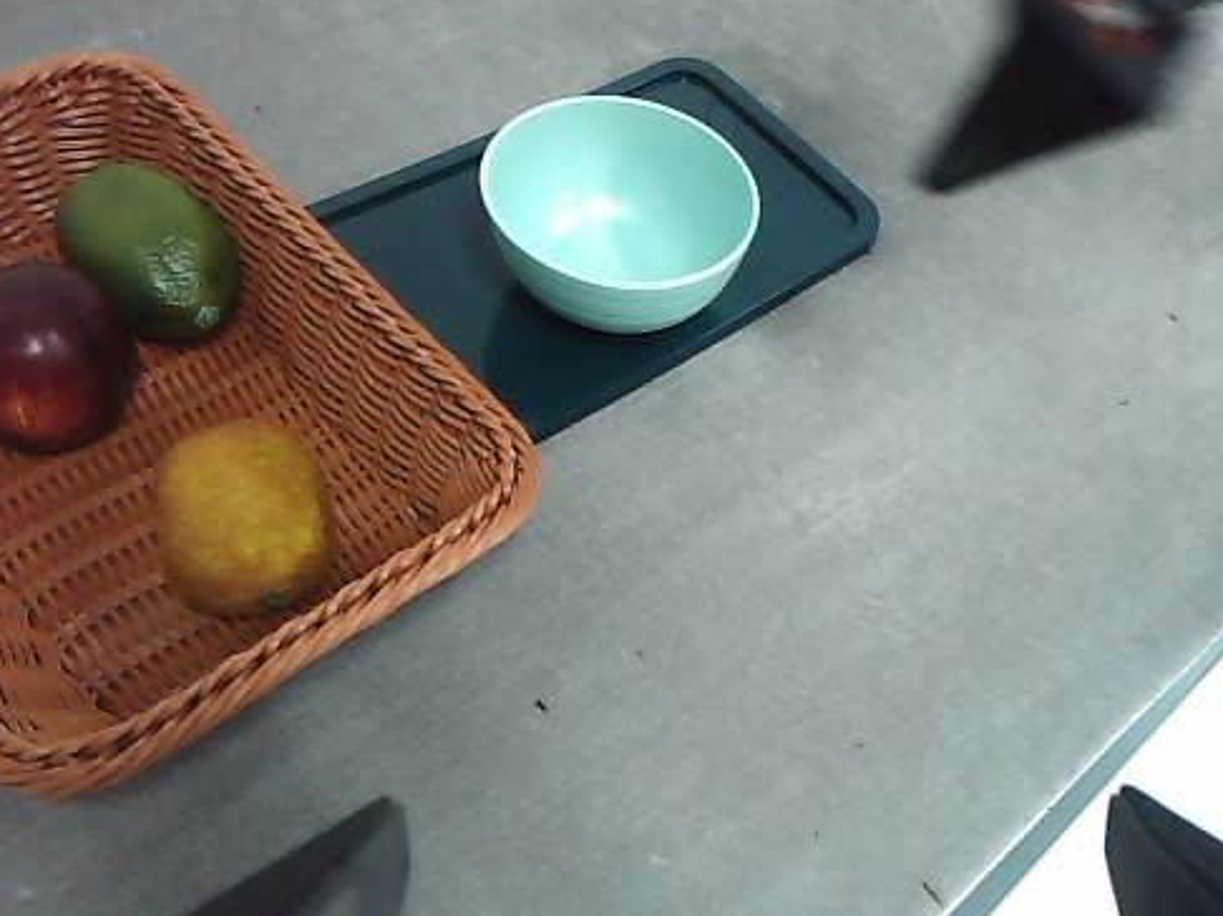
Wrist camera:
(1) Pulling the green fruit seen at <149, 247> to centre it in the picture: is the trailing edge its right or left side?
(A) right
(B) left
Solution: (B)
(2) Which direction of camera yaw, left or right, would bring the green fruit seen at <149, 247> closer to the middle of the image?
(A) left
(B) right
Solution: (A)
